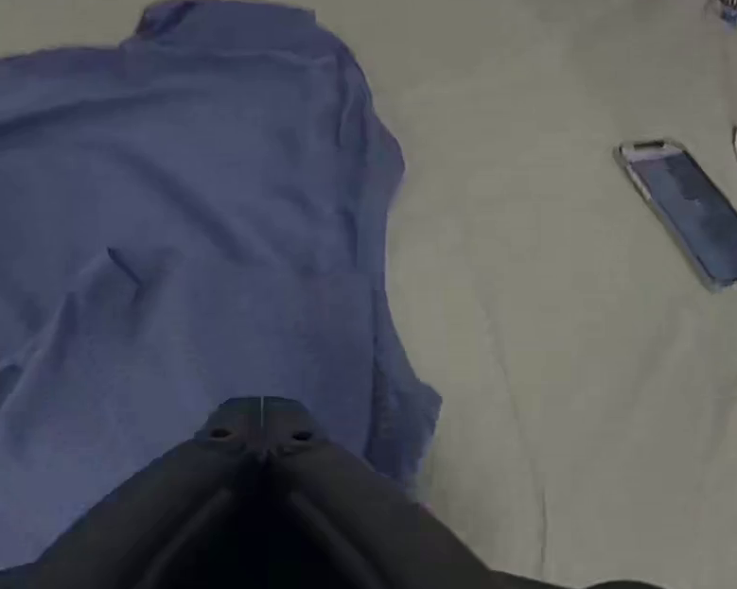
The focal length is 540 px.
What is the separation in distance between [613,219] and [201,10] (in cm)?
38.7

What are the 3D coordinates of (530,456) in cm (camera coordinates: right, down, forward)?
(7.7, 7.7, 24.5)

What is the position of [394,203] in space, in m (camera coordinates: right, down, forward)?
(0.018, -0.058, 0.343)

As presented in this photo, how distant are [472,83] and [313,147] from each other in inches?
6.98

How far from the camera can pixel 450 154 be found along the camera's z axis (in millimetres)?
377

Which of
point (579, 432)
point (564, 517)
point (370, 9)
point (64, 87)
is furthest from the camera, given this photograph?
point (370, 9)

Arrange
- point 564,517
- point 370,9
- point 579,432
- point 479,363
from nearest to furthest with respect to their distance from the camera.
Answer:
point 564,517, point 579,432, point 479,363, point 370,9

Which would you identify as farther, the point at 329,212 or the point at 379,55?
the point at 379,55

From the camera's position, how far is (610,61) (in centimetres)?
47.0

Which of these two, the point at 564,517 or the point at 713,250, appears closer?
the point at 564,517

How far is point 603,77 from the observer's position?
1.477 feet

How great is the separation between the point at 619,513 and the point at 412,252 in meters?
0.18

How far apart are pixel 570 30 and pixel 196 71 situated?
15.57 inches

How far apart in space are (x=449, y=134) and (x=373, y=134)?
68 mm

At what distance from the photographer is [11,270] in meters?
0.26

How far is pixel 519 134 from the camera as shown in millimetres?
394

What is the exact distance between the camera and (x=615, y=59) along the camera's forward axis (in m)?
0.47

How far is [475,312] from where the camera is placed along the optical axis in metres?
0.30

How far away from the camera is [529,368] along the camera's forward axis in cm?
27.5

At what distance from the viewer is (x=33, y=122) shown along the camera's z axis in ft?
1.10

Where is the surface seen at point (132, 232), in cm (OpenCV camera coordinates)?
(-13.4, -3.2, 28.5)

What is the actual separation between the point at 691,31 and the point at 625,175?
0.30 m

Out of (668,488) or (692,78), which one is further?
(692,78)
